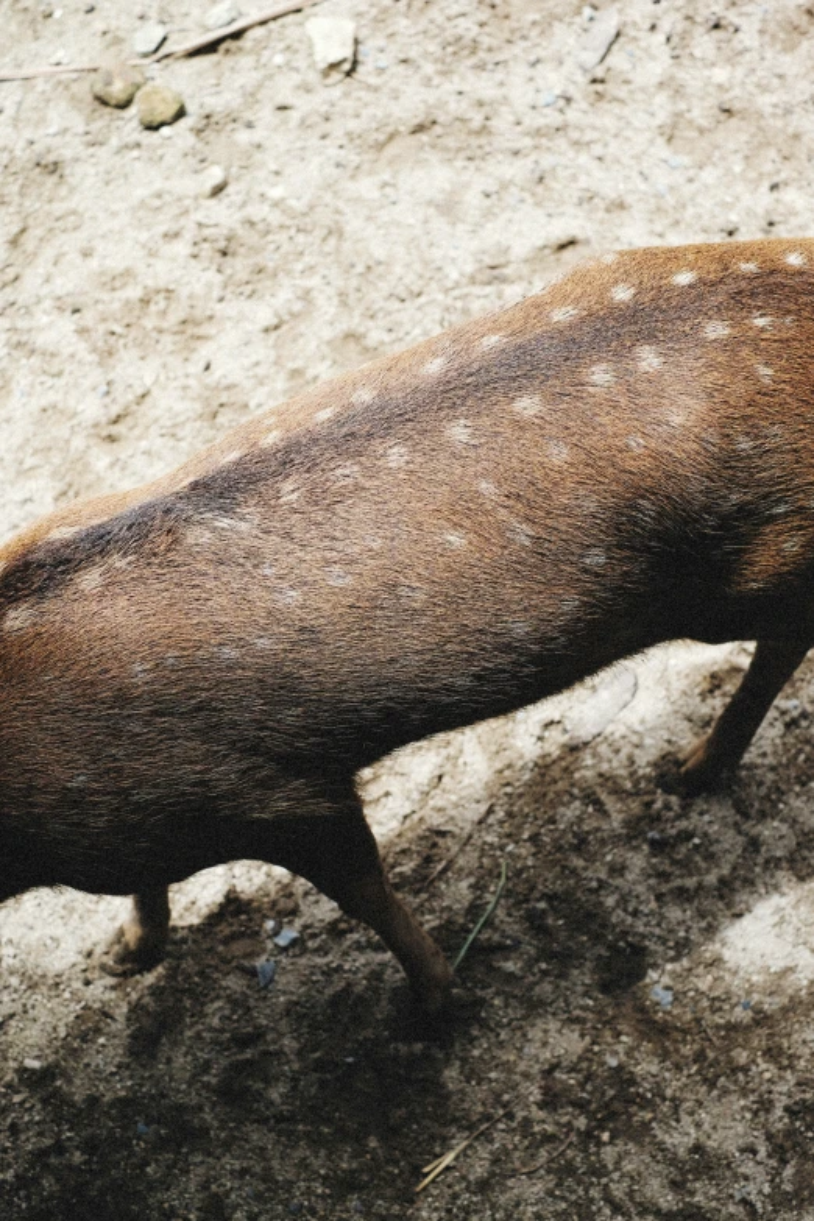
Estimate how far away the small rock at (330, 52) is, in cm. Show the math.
Edge pixels: (331, 15), (331, 81)
Real span ≈ 24.2 cm
Span in the image = 81 - 15 = 66 px
Focal length ≈ 1220 px
Distance from the camera = focal length * real span / span in the image = 1220 * 24.2 / 66 = 447.3 cm
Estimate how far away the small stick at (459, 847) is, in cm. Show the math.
Edge pixels: (495, 803), (424, 893)
Real span ≈ 32.5 cm
Span in the image = sqrt((495 - 424)^2 + (893 - 803)^2) = 115 px
Distance from the camera = focal length * real span / span in the image = 1220 * 32.5 / 115 = 344.8 cm
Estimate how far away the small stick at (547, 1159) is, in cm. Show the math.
Edge pixels: (513, 1178), (575, 1132)
Real span ≈ 19.2 cm
Span in the image = sqrt((575 - 513)^2 + (1178 - 1132)^2) = 77 px
Distance from the camera = focal length * real span / span in the image = 1220 * 19.2 / 77 = 304.2 cm
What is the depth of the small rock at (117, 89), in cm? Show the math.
Edge pixels: (92, 83), (144, 83)
Real span ≈ 19.3 cm
Span in the image = 144 - 92 = 52 px
Distance from the camera = focal length * real span / span in the image = 1220 * 19.3 / 52 = 452.8 cm
